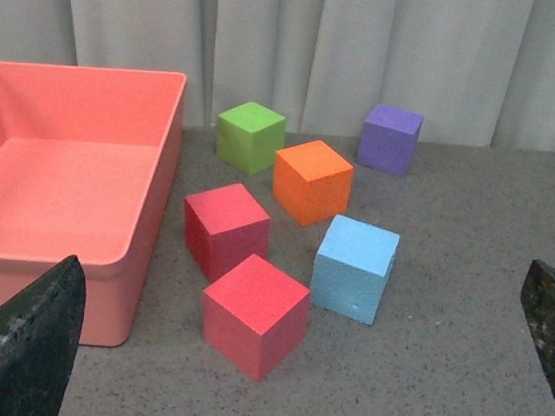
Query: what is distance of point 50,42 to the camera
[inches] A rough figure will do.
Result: About 26 inches
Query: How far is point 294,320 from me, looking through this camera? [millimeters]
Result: About 408 millimeters
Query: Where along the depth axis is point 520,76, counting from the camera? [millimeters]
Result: About 699 millimeters
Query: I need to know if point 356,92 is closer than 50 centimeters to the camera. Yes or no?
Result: No
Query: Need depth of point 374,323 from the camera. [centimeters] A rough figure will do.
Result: About 46 centimeters
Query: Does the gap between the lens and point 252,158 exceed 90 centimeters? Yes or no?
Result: No
